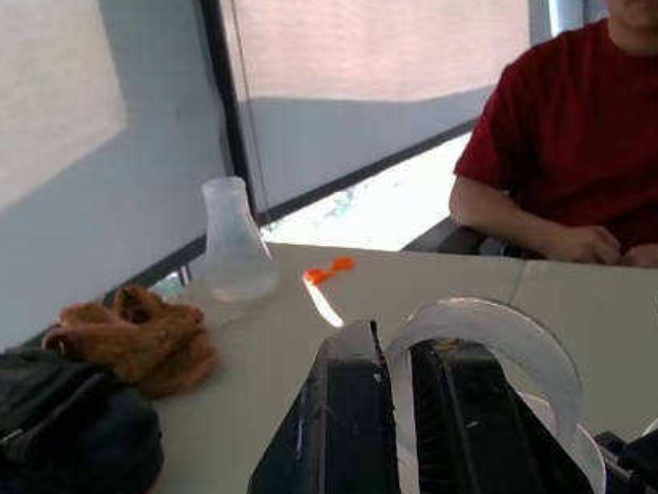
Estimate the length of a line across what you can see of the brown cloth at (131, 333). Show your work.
Actual span ~ 13.9 cm
Opposite edges: (72, 305), (212, 372)
Span in the image = sqrt((212 - 72)**2 + (372 - 305)**2) = 155 px
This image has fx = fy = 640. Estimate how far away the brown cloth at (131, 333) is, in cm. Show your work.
Distance = focal length * actual span / span in the image = 640 * 13.9 / 155 = 57.4 cm
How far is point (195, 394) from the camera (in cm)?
55.6
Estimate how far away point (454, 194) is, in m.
1.168
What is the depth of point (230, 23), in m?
1.055
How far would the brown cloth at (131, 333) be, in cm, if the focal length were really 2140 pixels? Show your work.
Distance = focal length * actual span / span in the image = 2140 * 13.9 / 155 = 191.9 cm
